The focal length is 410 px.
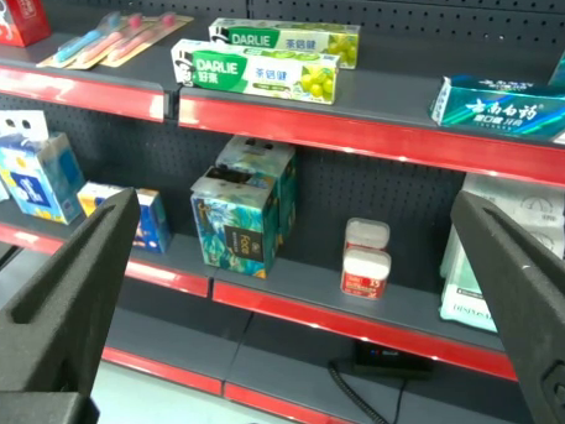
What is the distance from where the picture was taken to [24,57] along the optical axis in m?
0.591

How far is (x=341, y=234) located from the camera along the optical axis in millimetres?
874

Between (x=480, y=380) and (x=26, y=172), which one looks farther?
(x=480, y=380)

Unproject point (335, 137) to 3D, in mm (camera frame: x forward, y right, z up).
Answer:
(496, 64, 89)

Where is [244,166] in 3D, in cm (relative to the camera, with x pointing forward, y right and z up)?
(73.8, -7.2, 8.2)

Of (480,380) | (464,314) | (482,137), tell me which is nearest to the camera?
(482,137)

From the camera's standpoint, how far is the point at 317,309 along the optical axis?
2.414 ft

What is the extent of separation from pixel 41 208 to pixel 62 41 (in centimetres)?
36.2

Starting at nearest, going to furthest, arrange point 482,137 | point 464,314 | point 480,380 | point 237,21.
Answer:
1. point 482,137
2. point 237,21
3. point 464,314
4. point 480,380

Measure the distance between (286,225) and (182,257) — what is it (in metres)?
0.222

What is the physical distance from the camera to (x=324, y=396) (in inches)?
37.51

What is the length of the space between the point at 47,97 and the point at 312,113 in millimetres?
390

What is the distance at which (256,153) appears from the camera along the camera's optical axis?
765 millimetres

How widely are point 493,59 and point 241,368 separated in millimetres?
831

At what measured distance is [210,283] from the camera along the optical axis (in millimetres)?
771

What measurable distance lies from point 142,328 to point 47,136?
1.741 ft

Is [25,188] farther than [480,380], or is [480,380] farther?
[480,380]

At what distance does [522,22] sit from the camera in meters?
0.621

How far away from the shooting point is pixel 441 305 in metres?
0.749

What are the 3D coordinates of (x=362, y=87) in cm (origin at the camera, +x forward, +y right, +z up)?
(54.1, 10.6, 16.5)

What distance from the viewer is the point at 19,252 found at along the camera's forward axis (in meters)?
1.184

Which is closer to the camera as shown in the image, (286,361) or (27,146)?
(27,146)

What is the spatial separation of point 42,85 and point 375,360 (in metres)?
0.910
